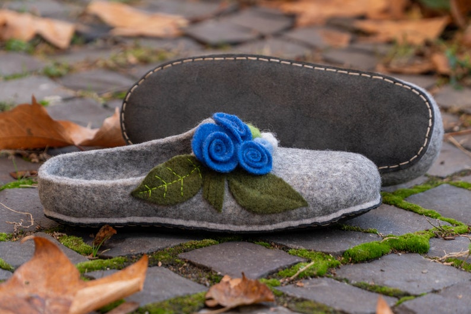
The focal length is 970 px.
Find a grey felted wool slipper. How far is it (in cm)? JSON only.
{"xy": [209, 181], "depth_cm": 71.9}
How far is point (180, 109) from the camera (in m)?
0.845
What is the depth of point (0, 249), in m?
0.705
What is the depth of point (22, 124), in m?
0.883
